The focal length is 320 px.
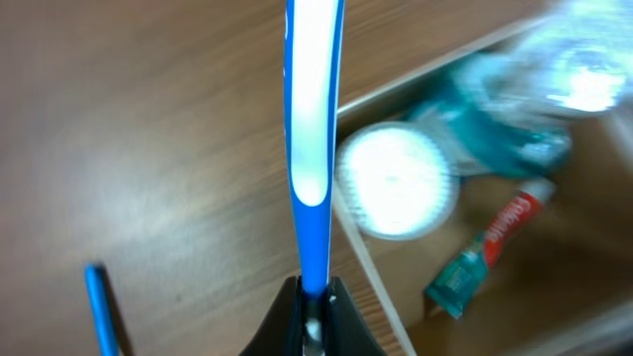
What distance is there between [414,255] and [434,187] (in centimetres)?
9.9

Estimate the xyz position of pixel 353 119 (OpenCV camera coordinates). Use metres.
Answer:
(0.024, -0.040, 0.212)

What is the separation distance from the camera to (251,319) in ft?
0.954

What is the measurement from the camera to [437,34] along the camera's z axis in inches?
11.94

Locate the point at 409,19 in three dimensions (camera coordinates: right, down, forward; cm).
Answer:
(8.9, -15.3, 30.5)

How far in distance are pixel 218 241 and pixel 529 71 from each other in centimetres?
26.4

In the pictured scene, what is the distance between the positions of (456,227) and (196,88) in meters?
0.276

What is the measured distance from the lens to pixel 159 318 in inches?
11.52

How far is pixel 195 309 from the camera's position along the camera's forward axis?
0.292 metres

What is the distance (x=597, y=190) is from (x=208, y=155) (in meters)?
0.324

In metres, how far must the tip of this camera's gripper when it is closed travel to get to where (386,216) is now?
0.128

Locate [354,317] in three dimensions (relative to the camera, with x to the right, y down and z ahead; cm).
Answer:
(0.8, 2.9, 6.8)

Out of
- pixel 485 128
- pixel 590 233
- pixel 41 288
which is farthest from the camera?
pixel 41 288

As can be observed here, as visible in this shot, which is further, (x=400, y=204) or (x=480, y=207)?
(x=480, y=207)

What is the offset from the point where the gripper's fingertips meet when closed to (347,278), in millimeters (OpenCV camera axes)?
(29, 56, 196)

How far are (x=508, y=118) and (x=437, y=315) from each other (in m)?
0.200

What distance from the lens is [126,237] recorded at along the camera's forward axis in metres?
0.298

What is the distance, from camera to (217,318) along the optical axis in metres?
0.292

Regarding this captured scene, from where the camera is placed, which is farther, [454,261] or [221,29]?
[221,29]

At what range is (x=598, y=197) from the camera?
0.245 meters

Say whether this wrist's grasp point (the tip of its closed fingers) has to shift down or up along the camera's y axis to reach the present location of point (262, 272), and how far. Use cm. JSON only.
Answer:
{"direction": "down", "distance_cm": 5.2}

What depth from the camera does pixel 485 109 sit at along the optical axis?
165 millimetres

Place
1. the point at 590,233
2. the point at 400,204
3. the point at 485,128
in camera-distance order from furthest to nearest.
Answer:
the point at 590,233 → the point at 400,204 → the point at 485,128

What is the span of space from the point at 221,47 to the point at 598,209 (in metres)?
0.354

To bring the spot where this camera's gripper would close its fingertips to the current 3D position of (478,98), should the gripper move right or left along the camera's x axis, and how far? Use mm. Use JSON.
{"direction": "right", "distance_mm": 84}

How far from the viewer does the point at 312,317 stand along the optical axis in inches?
3.17

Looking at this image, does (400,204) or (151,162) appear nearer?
(400,204)
